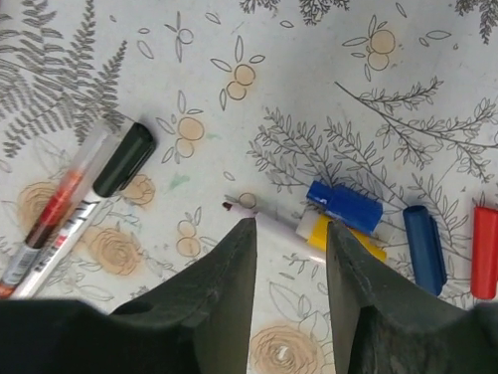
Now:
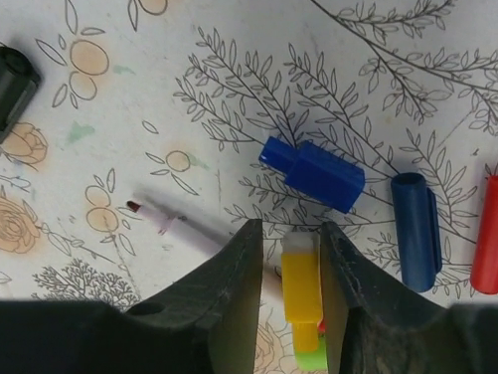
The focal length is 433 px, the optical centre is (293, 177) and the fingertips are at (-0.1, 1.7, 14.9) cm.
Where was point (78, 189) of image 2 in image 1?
[173, 223]
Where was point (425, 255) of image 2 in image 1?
[433, 269]
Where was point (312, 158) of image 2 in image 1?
[344, 196]
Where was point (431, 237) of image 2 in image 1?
[436, 255]
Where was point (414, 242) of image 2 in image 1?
[422, 258]
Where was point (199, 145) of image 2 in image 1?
[263, 188]
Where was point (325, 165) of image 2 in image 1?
[353, 200]
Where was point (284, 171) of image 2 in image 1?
[324, 206]
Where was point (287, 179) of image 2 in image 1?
[326, 212]
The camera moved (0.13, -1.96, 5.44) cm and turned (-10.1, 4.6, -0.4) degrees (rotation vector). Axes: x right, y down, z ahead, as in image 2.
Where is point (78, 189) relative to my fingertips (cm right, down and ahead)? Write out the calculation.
Same point in image 1: (173, 223)
Lens distortion: small
With the camera's turn undone = (173, 223) rotated by (10.1, -4.6, 0.4) degrees = (135, 146)
Parallax in x = 135 - 78 = 57 px
Pixels from centre = 135 - 293 = -158 px
Depth = (focal length × move right - pixels from centre × move ahead) / parallax = (433 × 0.13 - (-158) × 5.44) / 57 = (56.29 - (-859.52)) / 57 = 915.81 / 57 = 16.1 cm
Right of the camera = (x - centre x) × depth / focal length = (78 - 293) × 16.1 / 433 = -8.0 cm
Down from the camera = (y - centre y) × depth / focal length = (189 - 177) × 16.1 / 433 = 0.4 cm
Offset = (right, down, depth) - fingertips = (-8.0, 0.4, 16.1) - (-0.1, 1.7, 14.9) = (-7.9, -1.3, 1.2) cm
Would closing now pinch that exact spot? no
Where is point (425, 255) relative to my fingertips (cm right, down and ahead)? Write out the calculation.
Same point in image 1: (433, 269)
Lens distortion: small
With the camera's turn undone = (433, 269) rotated by (10.1, -4.6, 0.4) degrees = (393, 191)
Parallax in y = 191 - 255 = -64 px
Pixels from centre = 191 - 177 = 14 px
Depth = (focal length × move down - pixels from centre × move ahead) / parallax = (433 × (-1.96) - 14 × 5.44) / (-64) = (-848.68 - 76.16) / (-64) = -924.84 / (-64) = 14.5 cm
Right of the camera = (x - centre x) × depth / focal length = (425 - 293) × 14.5 / 433 = 4.4 cm
Down from the camera = (y - centre y) × depth / focal length = (255 - 177) × 14.5 / 433 = 2.6 cm
Offset = (right, down, depth) - fingertips = (4.4, 2.6, 14.5) - (-0.1, 1.7, 14.9) = (4.5, 0.9, -0.4) cm
Would closing now pinch that exact spot? maybe
